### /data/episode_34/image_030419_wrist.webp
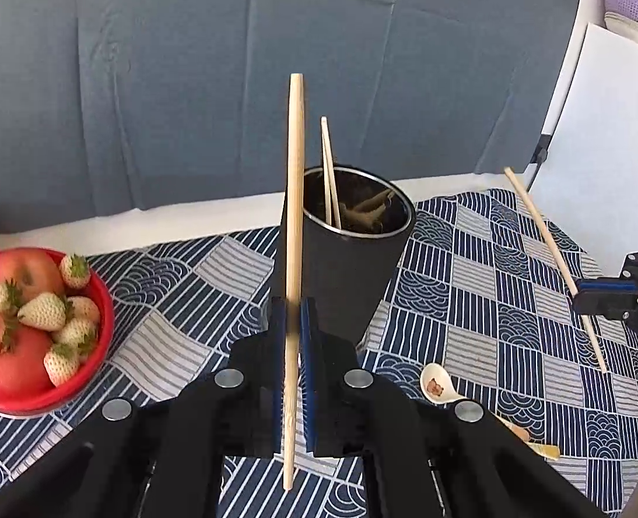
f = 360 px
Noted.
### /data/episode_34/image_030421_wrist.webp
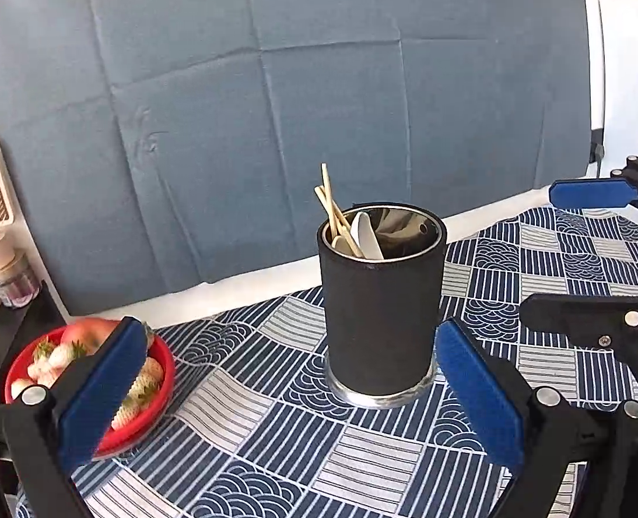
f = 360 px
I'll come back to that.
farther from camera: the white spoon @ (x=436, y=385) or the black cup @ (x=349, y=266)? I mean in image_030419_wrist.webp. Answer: The white spoon.
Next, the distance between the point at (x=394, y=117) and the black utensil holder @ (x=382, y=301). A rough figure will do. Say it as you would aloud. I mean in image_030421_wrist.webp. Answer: Thirty-four centimetres.
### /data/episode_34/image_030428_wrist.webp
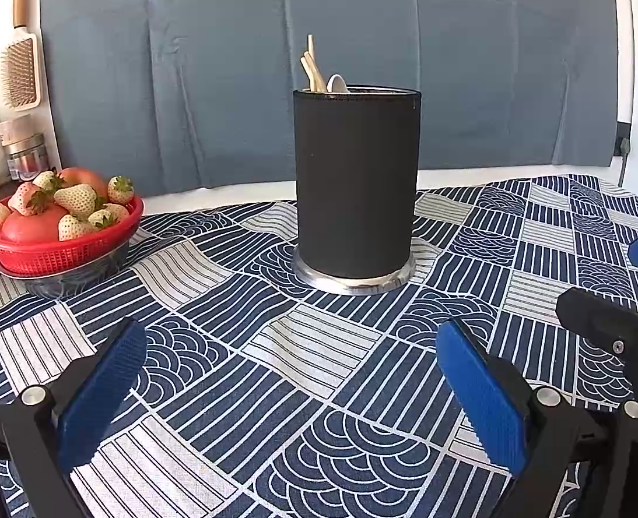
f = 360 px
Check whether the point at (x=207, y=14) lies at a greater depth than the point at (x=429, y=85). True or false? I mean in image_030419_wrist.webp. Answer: False.
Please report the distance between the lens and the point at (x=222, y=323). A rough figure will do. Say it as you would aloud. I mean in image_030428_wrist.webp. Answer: Twenty-seven centimetres.
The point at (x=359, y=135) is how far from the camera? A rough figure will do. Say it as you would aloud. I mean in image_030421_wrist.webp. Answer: Forty-nine centimetres.
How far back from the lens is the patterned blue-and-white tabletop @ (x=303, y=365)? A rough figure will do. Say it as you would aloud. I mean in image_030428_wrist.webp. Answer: Twenty-three centimetres.
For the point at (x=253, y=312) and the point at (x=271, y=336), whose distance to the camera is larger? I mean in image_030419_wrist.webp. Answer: The point at (x=253, y=312).
